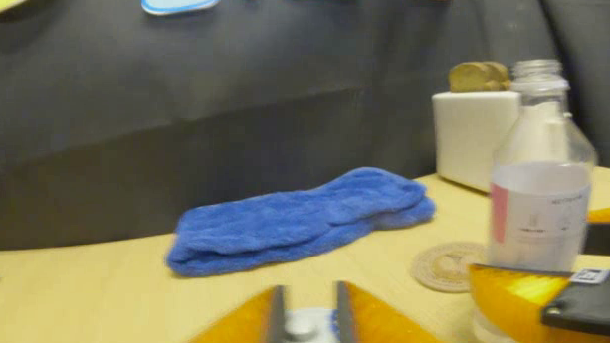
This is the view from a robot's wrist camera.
the spot at pixel (394, 89) distance from viewpoint (inches): 22
the spot at pixel (304, 91) camera distance (inches): 20
depth to the spot at pixel (477, 158) (inches): 17
the spot at pixel (372, 162) vs the spot at pixel (572, 130) depth delta (inches): 18
the spot at pixel (247, 238) observed depth (inches): 14
3D dist the spot at pixel (394, 89) to the spot at pixel (556, 39) (inches): 20
